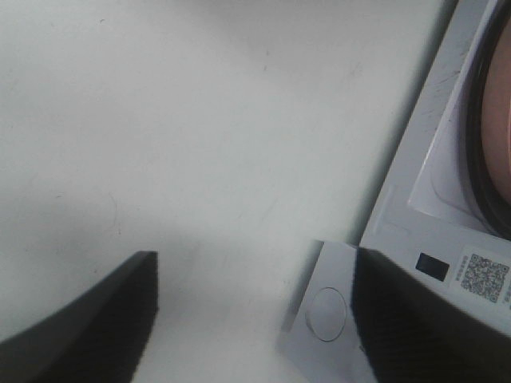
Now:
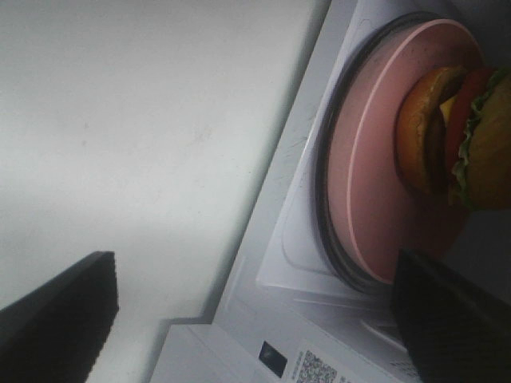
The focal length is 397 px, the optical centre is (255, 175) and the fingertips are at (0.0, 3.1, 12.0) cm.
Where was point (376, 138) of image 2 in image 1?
out of view
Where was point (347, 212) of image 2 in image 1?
[507, 141]
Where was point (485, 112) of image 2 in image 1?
out of view
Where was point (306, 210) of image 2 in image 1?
[454, 146]
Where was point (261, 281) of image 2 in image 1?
[412, 205]
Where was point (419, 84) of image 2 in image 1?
out of view
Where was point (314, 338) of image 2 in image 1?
[480, 242]
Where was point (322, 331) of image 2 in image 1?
[489, 236]
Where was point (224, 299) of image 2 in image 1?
[373, 222]
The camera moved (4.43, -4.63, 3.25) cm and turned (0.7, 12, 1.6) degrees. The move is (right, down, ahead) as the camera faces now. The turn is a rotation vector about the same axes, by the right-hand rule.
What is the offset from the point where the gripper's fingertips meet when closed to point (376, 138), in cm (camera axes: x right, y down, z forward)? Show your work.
Match in image 1: out of view, so can't triangulate
Estimated depth ~ 31.3 cm
Right of the camera = (x - centre x) * depth / focal length = (376 - 255) * 31.3 / 397 = 9.5 cm
Down from the camera = (y - centre y) * depth / focal length = (138 - 175) * 31.3 / 397 = -2.9 cm
Offset = (right, down, depth) - fingertips = (9.5, -2.9, 31.3) - (0.0, 3.1, 12.0) = (9.5, -6.0, 19.3) cm
Between the fingers? no
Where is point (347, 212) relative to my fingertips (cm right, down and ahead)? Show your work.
Match in image 1: (507, 141)
Lens distortion: small
Corrected for the turn = (507, 141) rotated by (-0.7, -12, -1.6) degrees = (402, 144)
Disparity in y = 144 - 212 = -68 px
Pixels from centre = 144 - 175 = -31 px
Depth = (focal length * move down - pixels from centre * move ahead) / disparity = (397 * (-4.63) - (-31) * 3.25) / (-68) = (-1838.11 - (-100.75)) / (-68) = -1737.36 / (-68) = 25.5 cm
Right of the camera = (x - centre x) * depth / focal length = (347 - 255) * 25.5 / 397 = 5.9 cm
Down from the camera = (y - centre y) * depth / focal length = (212 - 175) * 25.5 / 397 = 2.4 cm
Offset = (right, down, depth) - fingertips = (5.9, 2.4, 25.5) - (0.0, 3.1, 12.0) = (5.9, -0.7, 13.5) cm
Between the fingers? no
